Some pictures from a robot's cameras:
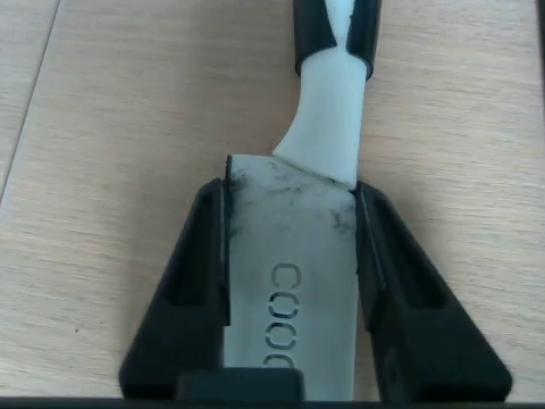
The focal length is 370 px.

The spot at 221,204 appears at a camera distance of 0.11 metres.
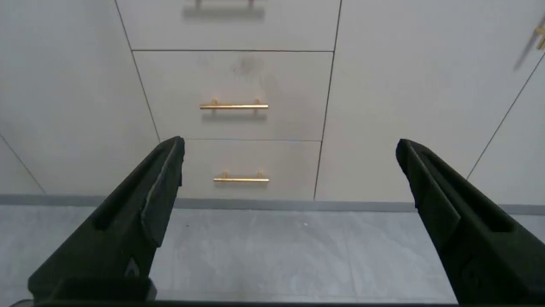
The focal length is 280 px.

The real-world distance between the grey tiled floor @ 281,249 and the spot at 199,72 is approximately 0.54 metres.
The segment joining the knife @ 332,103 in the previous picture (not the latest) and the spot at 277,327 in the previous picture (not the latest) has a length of 0.08 metres.
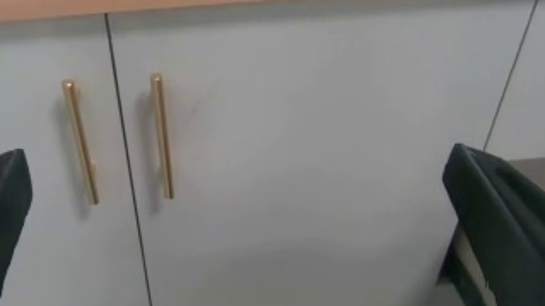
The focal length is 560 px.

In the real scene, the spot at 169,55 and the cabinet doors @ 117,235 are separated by 0.25 metres, point to point.
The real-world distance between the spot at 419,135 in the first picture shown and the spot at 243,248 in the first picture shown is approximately 0.09 metres.
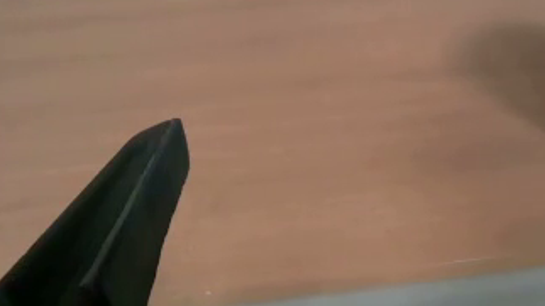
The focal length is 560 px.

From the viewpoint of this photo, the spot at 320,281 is 0.39 metres away.
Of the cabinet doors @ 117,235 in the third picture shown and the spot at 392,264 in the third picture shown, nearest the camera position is the cabinet doors @ 117,235 in the third picture shown.
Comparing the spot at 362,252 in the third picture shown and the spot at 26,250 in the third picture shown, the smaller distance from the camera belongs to the spot at 26,250 in the third picture shown.
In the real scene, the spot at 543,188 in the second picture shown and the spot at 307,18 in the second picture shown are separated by 0.97 metres, point to point.
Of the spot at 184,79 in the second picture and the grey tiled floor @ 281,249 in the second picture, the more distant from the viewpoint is the grey tiled floor @ 281,249 in the second picture.
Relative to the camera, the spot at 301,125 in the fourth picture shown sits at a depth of 0.53 metres.
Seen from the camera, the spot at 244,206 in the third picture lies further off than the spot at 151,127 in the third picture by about 0.09 metres.
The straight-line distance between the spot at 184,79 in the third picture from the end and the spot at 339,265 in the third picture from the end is 0.64 metres.
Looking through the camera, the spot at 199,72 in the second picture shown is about 0.63 metres away.
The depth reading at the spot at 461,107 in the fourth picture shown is 0.53 metres.
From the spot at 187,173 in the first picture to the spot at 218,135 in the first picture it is 0.02 metres.
